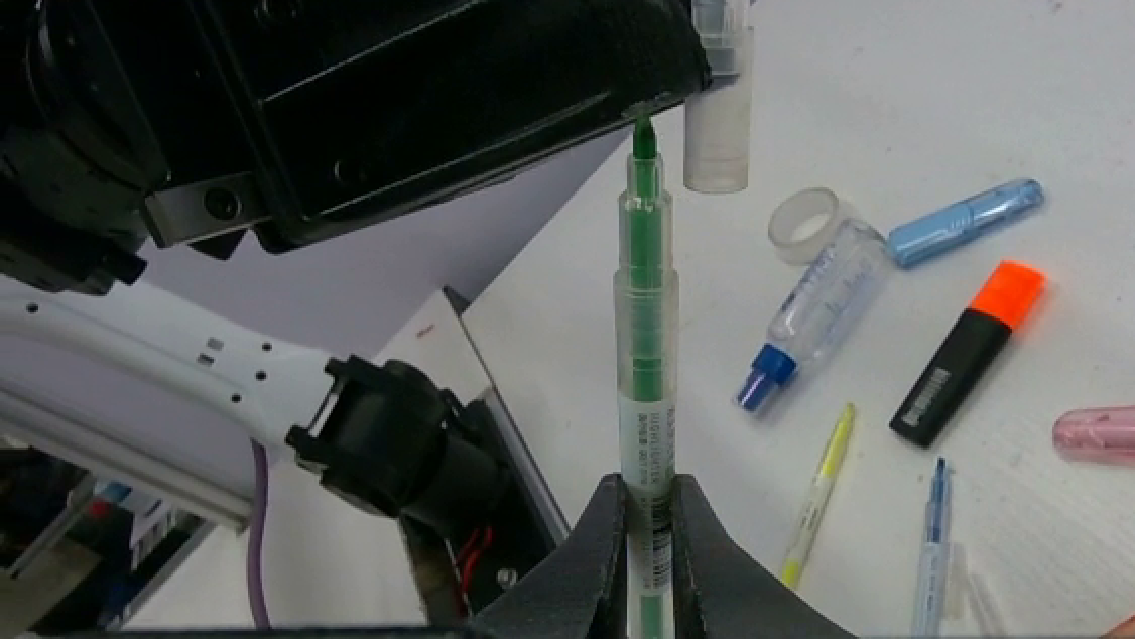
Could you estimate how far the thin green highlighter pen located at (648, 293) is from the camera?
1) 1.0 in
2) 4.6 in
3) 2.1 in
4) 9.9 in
2) 4.6 in
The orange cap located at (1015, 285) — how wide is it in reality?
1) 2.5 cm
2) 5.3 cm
1) 2.5 cm
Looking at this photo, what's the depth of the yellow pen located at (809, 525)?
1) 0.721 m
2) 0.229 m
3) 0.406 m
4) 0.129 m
3) 0.406 m
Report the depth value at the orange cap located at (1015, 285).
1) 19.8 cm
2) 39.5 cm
2) 39.5 cm
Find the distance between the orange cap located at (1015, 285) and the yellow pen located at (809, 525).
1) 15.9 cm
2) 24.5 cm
1) 15.9 cm
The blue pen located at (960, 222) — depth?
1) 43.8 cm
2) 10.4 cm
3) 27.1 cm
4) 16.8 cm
1) 43.8 cm
